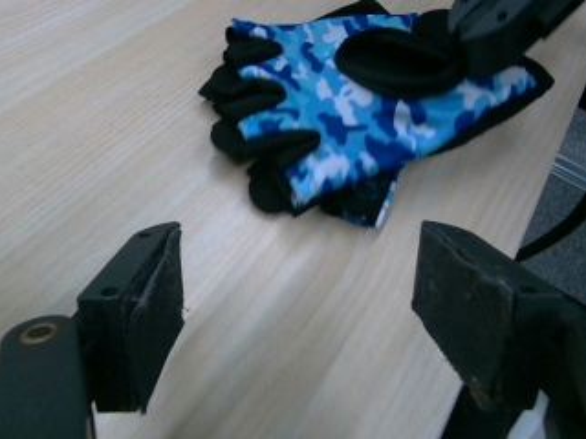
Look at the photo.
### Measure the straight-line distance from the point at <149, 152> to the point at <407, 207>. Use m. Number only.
0.104

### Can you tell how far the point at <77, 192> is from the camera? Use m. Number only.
0.137

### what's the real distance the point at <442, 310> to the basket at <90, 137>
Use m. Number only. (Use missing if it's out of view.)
missing

